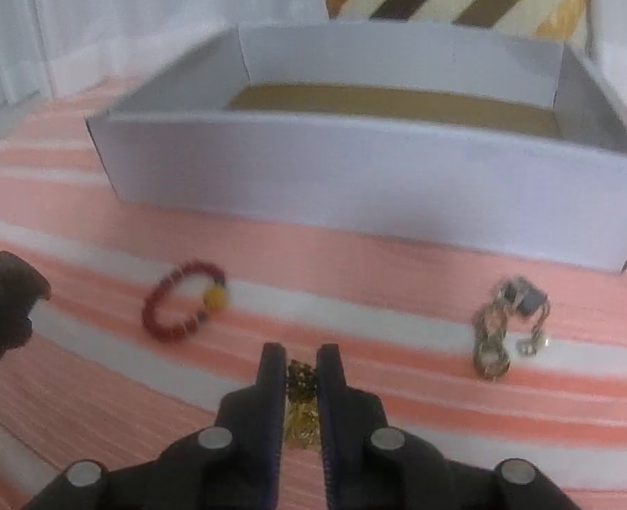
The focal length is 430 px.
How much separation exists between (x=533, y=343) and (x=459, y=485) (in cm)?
21.7

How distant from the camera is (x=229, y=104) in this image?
1.815 feet

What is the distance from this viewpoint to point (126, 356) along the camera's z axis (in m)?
0.271

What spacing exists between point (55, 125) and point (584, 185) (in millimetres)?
753

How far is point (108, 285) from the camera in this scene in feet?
1.060

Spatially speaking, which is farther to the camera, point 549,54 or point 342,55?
point 342,55

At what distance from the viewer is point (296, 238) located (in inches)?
13.55

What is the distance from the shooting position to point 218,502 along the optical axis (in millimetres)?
64

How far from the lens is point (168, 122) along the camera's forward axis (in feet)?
1.043

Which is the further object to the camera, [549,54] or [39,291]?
[549,54]

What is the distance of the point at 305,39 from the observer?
0.530 m

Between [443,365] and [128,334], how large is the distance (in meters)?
0.217

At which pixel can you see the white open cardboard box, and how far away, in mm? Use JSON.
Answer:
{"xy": [375, 178], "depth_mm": 300}

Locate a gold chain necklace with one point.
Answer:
(302, 414)

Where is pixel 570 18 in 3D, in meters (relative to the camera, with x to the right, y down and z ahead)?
(0.344, -0.307, 0.422)

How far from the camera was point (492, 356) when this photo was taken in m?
0.246

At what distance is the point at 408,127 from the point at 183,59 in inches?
12.46

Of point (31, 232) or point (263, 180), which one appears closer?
point (263, 180)

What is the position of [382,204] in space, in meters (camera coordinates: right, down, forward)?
(0.052, -0.037, 0.314)
